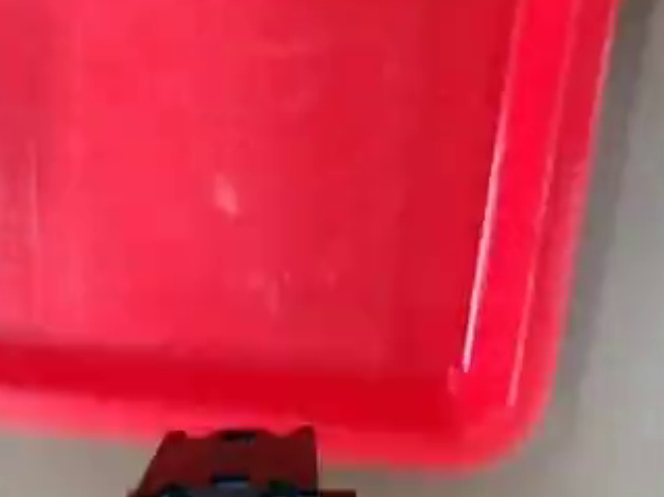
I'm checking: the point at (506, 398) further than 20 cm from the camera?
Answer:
Yes.
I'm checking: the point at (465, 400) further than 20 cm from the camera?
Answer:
Yes.
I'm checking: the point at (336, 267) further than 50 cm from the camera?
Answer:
No.
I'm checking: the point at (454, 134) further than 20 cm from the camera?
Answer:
Yes.
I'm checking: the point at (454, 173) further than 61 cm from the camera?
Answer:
No.
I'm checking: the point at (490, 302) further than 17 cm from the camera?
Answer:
Yes.
